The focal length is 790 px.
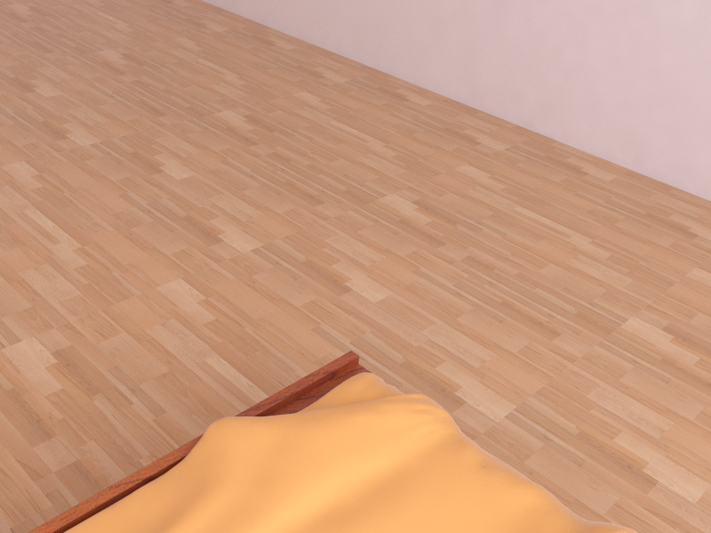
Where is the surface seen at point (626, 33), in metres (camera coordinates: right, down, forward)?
(0.89, -0.76, 2.56)

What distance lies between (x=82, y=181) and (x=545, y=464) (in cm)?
154

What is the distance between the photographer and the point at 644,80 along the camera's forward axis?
2.57 meters

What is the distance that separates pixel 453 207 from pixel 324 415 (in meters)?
1.38

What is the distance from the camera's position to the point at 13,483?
1.36 m

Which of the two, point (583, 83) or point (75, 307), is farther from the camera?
point (583, 83)

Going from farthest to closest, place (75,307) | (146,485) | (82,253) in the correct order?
1. (82,253)
2. (75,307)
3. (146,485)

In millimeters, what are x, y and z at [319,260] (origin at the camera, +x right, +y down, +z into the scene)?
(-94, -16, 2043)

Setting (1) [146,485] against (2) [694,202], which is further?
(2) [694,202]

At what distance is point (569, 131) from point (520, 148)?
20 centimetres

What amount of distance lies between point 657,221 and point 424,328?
0.99 m

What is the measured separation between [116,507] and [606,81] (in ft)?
7.38

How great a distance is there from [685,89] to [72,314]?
6.37 ft

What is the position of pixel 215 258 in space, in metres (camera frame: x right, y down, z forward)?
(-0.35, -0.02, 2.01)

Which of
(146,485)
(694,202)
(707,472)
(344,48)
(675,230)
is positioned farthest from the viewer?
(344,48)

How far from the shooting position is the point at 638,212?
2.43 meters

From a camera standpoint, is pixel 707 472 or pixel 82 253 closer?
pixel 707 472

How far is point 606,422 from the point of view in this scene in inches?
63.2

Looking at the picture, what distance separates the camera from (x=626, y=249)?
7.30 feet

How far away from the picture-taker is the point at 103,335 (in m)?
1.71

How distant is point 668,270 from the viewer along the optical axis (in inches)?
84.5

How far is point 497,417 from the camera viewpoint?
1.59m

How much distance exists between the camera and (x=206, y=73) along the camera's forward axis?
3176mm
